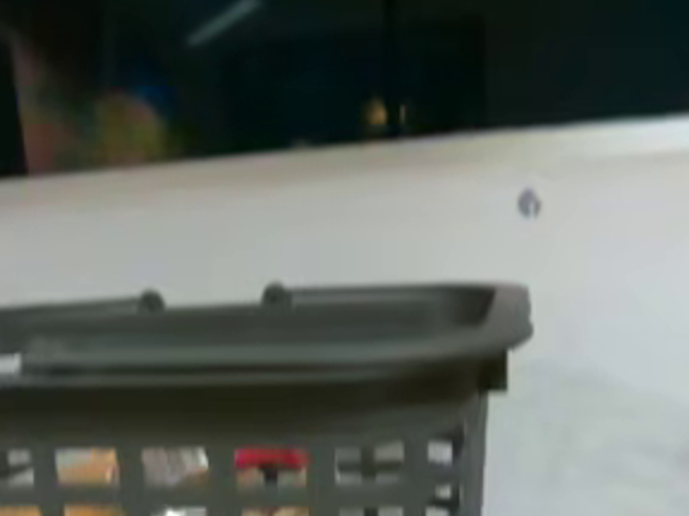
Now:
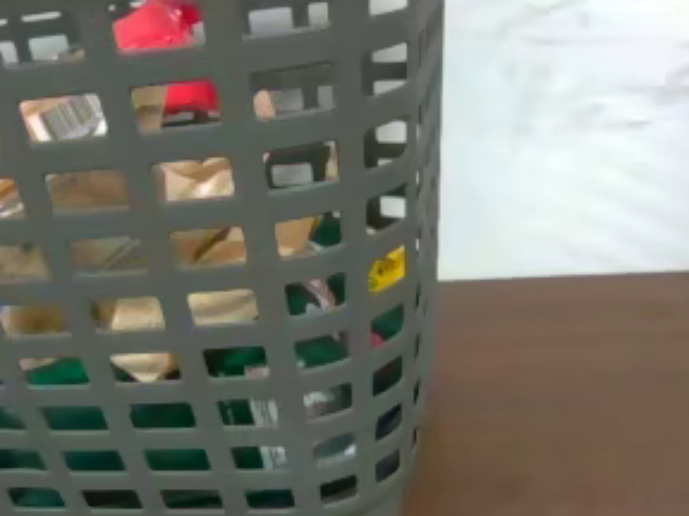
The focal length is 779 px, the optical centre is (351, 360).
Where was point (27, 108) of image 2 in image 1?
[156, 511]
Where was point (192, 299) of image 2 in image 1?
out of view
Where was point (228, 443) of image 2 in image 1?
out of view
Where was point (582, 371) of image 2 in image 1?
out of view
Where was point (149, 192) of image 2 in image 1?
out of view
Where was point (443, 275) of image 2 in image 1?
out of view
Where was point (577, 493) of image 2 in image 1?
out of view
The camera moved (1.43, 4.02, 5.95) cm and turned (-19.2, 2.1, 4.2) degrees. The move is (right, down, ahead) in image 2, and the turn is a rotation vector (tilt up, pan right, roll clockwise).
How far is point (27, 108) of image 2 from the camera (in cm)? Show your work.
Match in image 1: (156, 511)
Lens distortion: small
Corrected for the turn = (156, 511) rotated by (19.2, -2.1, -4.2) degrees = (130, 263)
Shift in y = 263 − 108 = 155 px
Pixels from centre = 263 − 360 = -97 px
Depth = (focal length × move down − pixels from centre × move ahead) ÷ shift = (779 × 4.02 − (-97) × 5.95) ÷ 155 = (3131.58 − (-577.15)) ÷ 155 = 3708.73 ÷ 155 = 23.9 cm
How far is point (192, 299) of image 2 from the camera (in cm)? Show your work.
Match in image 1: out of view, so can't triangulate
Estimated depth ≈ 26.3 cm
